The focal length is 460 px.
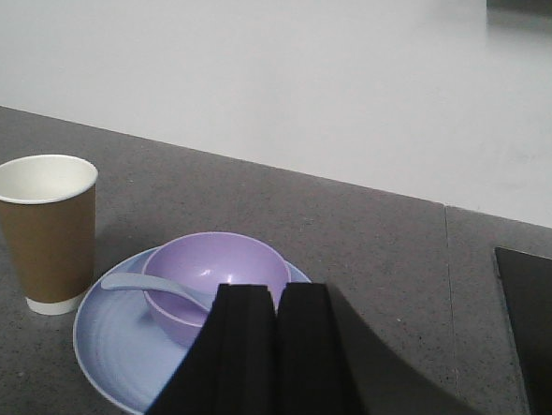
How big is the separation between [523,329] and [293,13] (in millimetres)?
500

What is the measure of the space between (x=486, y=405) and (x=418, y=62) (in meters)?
0.446

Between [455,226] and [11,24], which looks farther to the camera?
[11,24]

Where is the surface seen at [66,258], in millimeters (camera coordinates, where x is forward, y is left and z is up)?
(412, 184, -45)

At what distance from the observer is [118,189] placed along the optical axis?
654mm

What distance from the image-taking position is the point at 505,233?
2.172 feet

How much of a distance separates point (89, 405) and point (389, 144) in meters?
0.533

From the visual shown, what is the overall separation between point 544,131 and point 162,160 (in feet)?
1.856

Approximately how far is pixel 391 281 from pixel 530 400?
0.576ft

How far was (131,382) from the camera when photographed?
37.0cm

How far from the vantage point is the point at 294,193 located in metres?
0.700

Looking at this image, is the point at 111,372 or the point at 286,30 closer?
the point at 111,372

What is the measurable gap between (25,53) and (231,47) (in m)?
0.392

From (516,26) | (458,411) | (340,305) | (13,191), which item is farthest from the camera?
(516,26)

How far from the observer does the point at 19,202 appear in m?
0.364

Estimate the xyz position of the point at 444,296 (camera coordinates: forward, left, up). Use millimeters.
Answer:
(523, -189, -99)

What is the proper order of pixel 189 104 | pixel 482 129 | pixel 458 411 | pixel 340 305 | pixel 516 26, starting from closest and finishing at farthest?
pixel 458 411, pixel 340 305, pixel 516 26, pixel 482 129, pixel 189 104

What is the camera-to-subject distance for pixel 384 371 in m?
0.079

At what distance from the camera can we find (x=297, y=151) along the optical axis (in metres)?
0.757

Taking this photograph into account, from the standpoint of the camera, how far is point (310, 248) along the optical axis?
1.887 feet

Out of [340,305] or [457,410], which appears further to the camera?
[340,305]

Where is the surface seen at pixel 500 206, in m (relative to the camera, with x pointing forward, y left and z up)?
(0.703, -0.338, 0.002)

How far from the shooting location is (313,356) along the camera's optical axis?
0.088 metres
